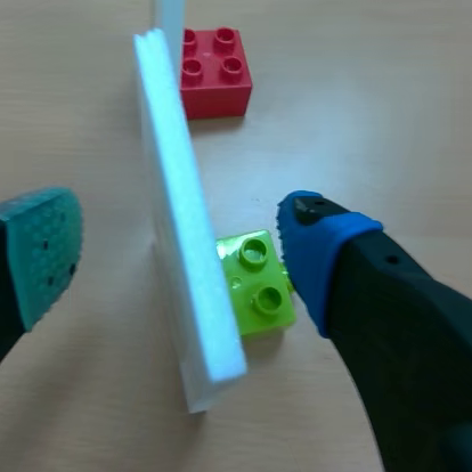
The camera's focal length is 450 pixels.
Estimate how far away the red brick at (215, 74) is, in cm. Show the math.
Actual size ≈ 3.6 cm
Edge pixels: (213, 30), (218, 118)
Size in the image = √((218 − 213)² + (118 − 30)²) = 88 px
Distance from the camera = focal length × actual size ÷ size in the image = 450 × 3.6 ÷ 88 = 18.4 cm
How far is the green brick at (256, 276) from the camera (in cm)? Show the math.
Actual size ≈ 3.4 cm
Edge pixels: (245, 234), (271, 329)
Size in the image = √((271 − 245)² + (329 − 234)²) = 98 px
Distance from the camera = focal length × actual size ÷ size in the image = 450 × 3.4 ÷ 98 = 15.6 cm
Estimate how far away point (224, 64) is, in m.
0.178
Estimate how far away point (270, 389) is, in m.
0.154
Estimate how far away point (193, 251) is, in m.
0.071
